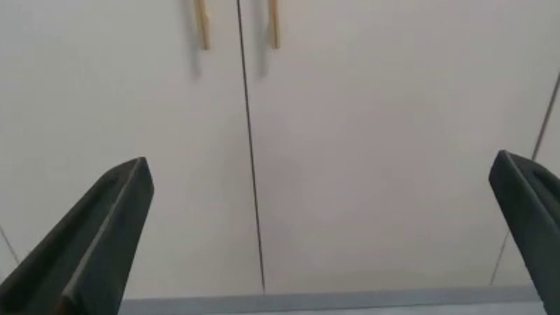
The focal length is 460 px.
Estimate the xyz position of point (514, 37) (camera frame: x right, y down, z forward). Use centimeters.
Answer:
(28.5, -14.7, 56.4)

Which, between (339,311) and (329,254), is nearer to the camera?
(329,254)

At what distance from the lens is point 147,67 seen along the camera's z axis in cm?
57.8

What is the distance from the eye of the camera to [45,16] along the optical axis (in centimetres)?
54.4

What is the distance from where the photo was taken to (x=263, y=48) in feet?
1.861

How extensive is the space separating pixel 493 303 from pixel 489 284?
0.407ft

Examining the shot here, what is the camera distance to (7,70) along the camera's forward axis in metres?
0.579

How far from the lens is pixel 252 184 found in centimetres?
67.4

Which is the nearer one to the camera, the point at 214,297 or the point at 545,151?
the point at 545,151

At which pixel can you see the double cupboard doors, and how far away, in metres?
(249, 101), 0.604 metres

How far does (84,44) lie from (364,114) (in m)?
0.359

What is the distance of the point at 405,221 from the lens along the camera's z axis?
0.716m

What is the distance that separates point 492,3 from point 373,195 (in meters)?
0.297

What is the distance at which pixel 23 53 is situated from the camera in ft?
1.864

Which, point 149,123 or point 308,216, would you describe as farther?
point 308,216

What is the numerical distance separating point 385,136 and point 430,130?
6.2cm

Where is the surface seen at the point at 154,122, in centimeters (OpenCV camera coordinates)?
(-16.9, -4.6, 61.8)

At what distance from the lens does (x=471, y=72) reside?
587 millimetres
